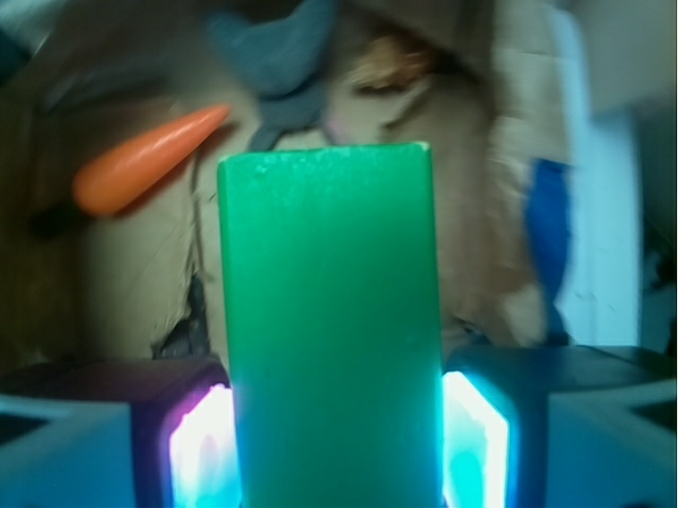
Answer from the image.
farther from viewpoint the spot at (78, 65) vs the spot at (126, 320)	The spot at (126, 320).
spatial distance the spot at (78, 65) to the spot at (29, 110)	4.3 cm.
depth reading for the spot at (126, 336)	21.0 cm.
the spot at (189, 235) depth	20.1 cm.
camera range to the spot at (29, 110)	18.4 cm.
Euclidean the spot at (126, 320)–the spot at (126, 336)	1.0 cm.
